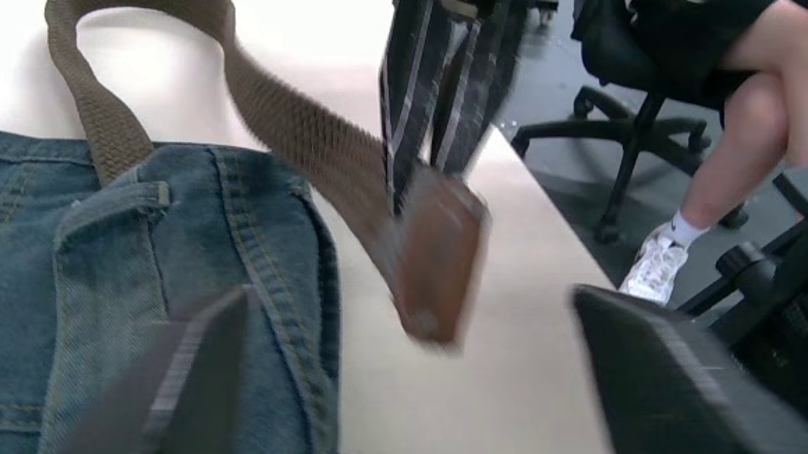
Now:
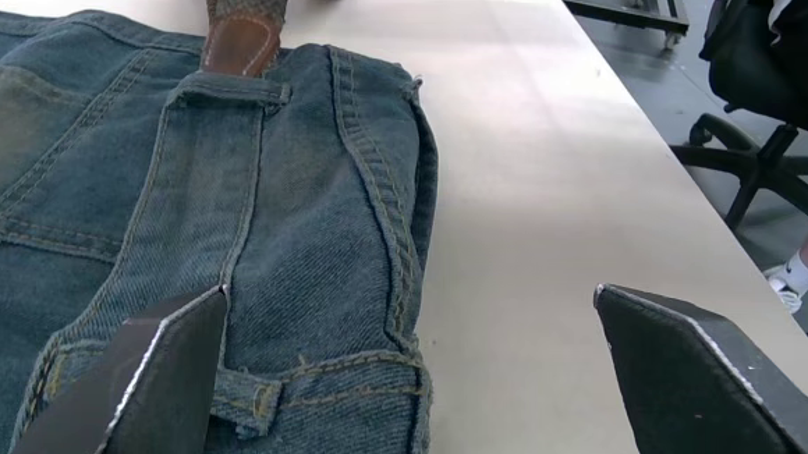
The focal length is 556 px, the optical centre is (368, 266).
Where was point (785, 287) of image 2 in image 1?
[672, 243]
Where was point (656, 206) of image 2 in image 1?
[539, 264]
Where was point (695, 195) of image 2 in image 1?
[572, 246]
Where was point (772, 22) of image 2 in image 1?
[629, 2]
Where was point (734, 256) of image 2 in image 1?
hidden
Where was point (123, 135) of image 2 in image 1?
[14, 276]
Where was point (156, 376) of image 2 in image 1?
on the gripper
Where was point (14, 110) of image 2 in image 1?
out of view
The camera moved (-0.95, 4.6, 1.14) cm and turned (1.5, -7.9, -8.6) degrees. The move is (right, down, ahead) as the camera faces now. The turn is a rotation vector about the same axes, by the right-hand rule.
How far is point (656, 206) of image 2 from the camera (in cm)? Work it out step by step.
In image 1: (539, 264)
Lens distortion: small
Without the rotation = (539, 264) rotated by (-1.5, 7.9, 8.6) degrees = (624, 312)
Parallax in y = 312 - 206 = 106 px
Pixels from centre = 312 - 266 = 46 px
Depth = (focal length · move down - pixels from centre · move ahead) / parallax = (556 · 4.6 - 46 · 1.14) / 106 = (2557.6 - 52.44) / 106 = 2505.16 / 106 = 23.6 cm
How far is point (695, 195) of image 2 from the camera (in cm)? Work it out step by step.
In image 1: (572, 246)
Lens distortion: small
Without the rotation = (572, 246) rotated by (-1.5, 7.9, 8.6) degrees = (664, 298)
Parallax in y = 298 - 195 = 103 px
Pixels from centre = 298 - 266 = 32 px
Depth = (focal length · move down - pixels from centre · move ahead) / parallax = (556 · 4.6 - 32 · 1.14) / 103 = (2557.6 - 36.48) / 103 = 2521.12 / 103 = 24.5 cm
